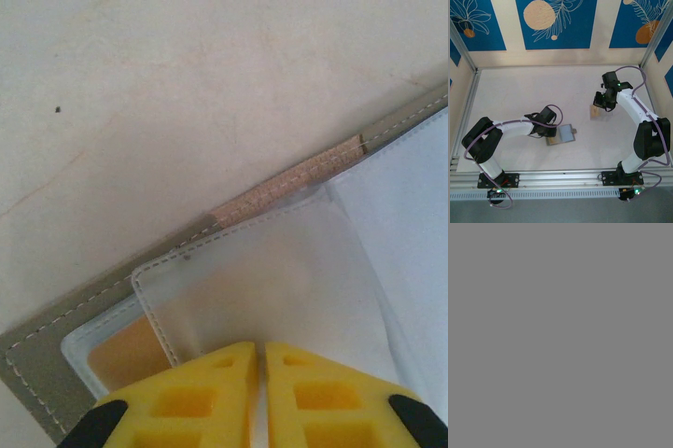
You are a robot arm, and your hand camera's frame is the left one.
Input: Quick one: fingertip distance to the sleeve near (269, 281)?
Output: roughly 2.0 cm
Input: Does the holder near (32, 369) appear on the left or right relative to the tool tip?
Output: left
Input: Where along the depth axis is the holder near (32, 369), counting from the camera?
Output: roughly 8.6 cm
